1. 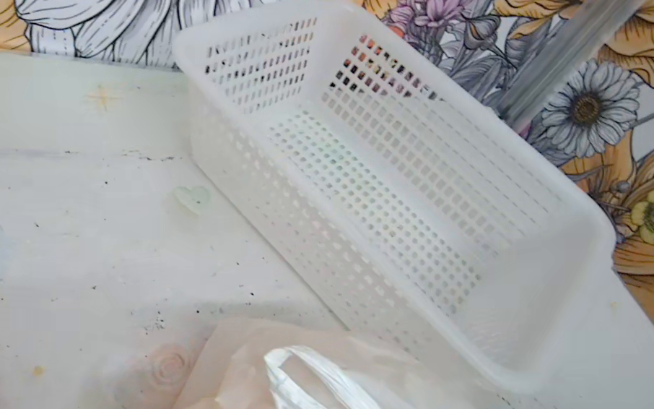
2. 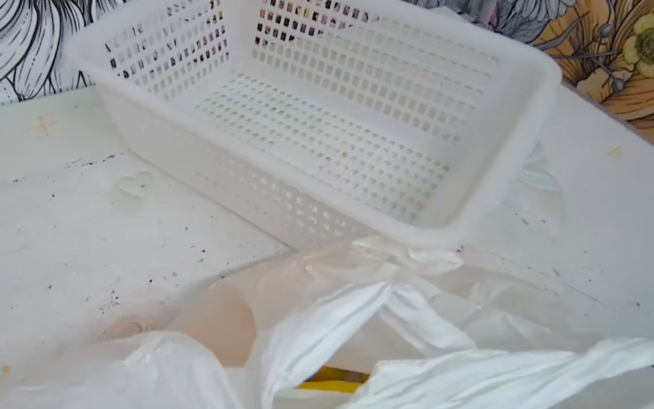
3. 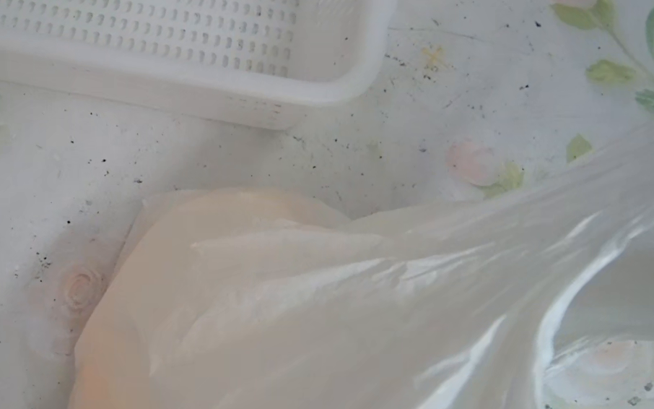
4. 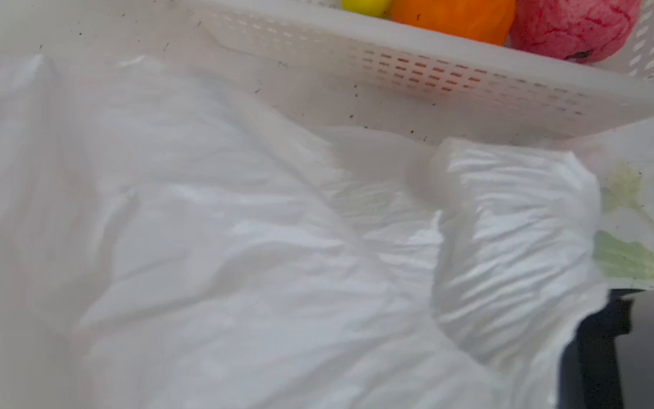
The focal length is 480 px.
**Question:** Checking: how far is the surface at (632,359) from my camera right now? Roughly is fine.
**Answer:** Maybe 19 centimetres.

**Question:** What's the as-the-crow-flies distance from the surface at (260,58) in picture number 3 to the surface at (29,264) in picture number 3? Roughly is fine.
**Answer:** Roughly 23 centimetres.

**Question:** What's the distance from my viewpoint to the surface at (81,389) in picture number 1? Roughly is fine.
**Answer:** About 28 centimetres from the camera.

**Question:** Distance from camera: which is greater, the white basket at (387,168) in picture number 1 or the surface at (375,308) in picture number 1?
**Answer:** It would be the white basket at (387,168) in picture number 1.

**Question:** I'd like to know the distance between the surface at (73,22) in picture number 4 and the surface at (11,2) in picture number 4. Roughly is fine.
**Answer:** Around 7 centimetres.

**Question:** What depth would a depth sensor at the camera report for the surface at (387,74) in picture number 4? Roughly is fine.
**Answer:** Approximately 36 centimetres.

